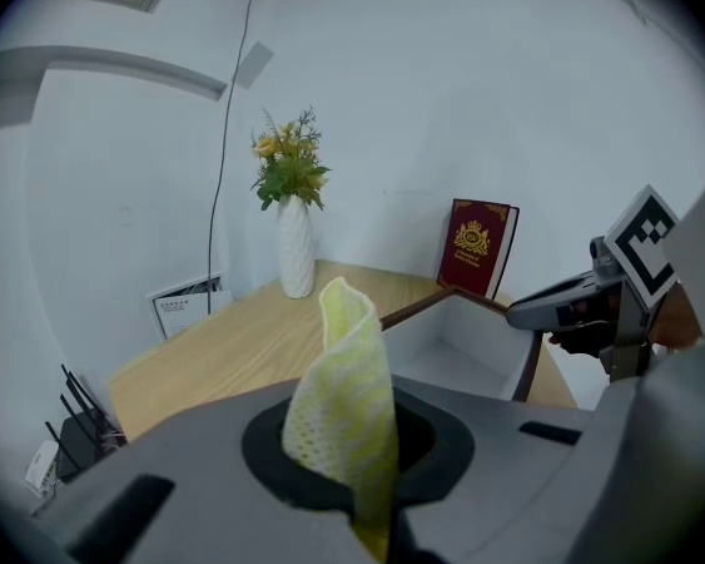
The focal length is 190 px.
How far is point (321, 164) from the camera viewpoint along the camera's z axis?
537mm

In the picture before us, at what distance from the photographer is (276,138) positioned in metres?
0.234

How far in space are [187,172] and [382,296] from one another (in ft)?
2.589

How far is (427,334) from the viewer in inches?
9.12

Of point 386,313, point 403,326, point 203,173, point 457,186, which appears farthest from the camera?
point 203,173

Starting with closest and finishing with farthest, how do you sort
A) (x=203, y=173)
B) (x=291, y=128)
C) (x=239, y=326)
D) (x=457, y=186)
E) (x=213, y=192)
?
(x=291, y=128), (x=239, y=326), (x=457, y=186), (x=203, y=173), (x=213, y=192)

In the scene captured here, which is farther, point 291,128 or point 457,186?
point 457,186

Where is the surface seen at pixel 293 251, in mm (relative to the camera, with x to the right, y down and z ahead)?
(-108, -56, 334)

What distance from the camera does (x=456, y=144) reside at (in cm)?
38.8

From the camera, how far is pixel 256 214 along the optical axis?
66.8cm

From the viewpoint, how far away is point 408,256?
528 millimetres

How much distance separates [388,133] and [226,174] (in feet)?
2.122

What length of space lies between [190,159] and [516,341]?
0.983 meters

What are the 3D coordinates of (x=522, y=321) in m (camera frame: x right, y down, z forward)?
(0.178, 0.042, 0.158)

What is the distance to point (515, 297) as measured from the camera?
0.437 meters

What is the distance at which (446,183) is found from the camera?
43.2 cm

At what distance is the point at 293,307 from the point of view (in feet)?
1.151

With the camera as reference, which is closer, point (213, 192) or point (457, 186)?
point (457, 186)

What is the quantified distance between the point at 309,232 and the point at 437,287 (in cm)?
34.3

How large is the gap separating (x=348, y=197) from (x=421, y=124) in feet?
0.958

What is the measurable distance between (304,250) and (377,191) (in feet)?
0.994

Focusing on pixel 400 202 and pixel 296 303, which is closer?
pixel 296 303

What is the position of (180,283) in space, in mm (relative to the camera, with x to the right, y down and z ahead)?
(-639, 10, 558)
